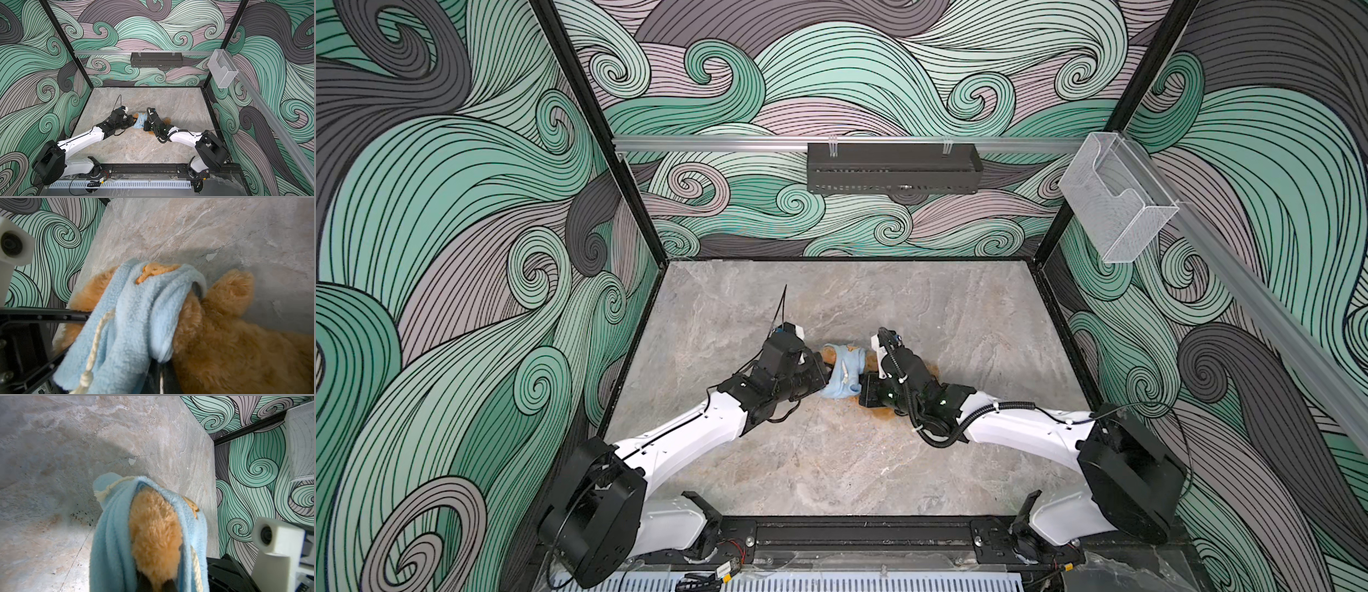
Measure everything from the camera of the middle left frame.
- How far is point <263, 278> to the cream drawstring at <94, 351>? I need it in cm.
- Around 21.9 centimeters.
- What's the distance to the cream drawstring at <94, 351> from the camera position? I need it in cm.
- Around 7.3 centimeters.
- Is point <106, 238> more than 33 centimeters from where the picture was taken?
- Yes.
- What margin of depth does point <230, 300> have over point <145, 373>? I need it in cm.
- Around 3.8 centimeters.
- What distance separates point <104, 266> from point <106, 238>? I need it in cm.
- Around 14.0 centimeters.
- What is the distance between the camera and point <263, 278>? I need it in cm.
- Around 16.0 centimeters.
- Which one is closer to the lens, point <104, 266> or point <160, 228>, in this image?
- Point <160, 228>.
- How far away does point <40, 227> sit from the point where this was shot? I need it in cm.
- Around 42.9 centimeters.
